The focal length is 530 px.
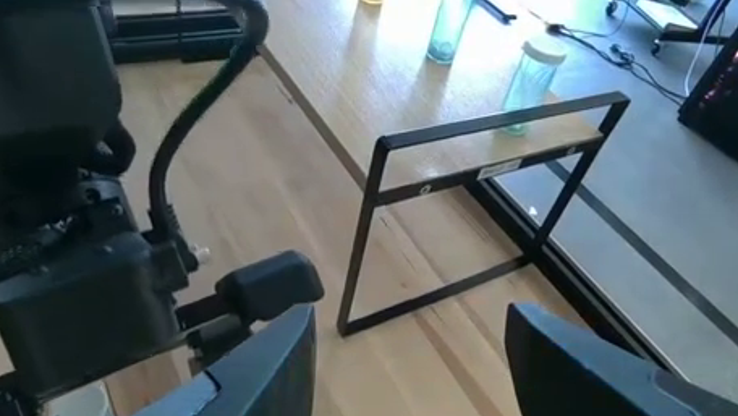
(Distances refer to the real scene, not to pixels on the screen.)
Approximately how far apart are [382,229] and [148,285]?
317mm

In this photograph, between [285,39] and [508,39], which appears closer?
[285,39]

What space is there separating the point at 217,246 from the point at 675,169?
2360mm

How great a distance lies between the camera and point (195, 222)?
0.445 meters

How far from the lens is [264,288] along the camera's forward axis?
0.814 ft

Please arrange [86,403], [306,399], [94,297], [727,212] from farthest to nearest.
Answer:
[727,212], [86,403], [94,297], [306,399]

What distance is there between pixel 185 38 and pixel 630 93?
264.2 centimetres

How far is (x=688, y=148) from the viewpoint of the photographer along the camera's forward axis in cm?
243.3

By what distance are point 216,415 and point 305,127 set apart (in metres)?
0.527

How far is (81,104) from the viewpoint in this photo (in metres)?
0.153

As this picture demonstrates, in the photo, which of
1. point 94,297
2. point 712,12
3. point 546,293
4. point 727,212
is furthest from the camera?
point 712,12

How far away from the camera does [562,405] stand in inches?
3.18

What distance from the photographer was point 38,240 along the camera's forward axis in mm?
176

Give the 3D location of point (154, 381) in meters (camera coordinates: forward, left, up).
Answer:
(0.341, 0.142, -0.115)

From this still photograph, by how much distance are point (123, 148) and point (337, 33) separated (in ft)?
0.778

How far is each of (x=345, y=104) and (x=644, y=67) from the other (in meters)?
3.132

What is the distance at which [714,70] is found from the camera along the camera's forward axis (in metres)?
2.426

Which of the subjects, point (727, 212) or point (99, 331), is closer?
point (99, 331)

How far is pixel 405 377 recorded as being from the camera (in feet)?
1.235

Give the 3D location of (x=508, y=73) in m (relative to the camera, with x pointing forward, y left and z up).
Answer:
(0.417, -0.110, 0.105)

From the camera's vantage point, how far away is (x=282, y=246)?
1.457ft

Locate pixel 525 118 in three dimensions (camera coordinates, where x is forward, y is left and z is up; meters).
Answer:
(0.332, -0.098, 0.056)

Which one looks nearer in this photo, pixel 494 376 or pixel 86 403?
pixel 86 403
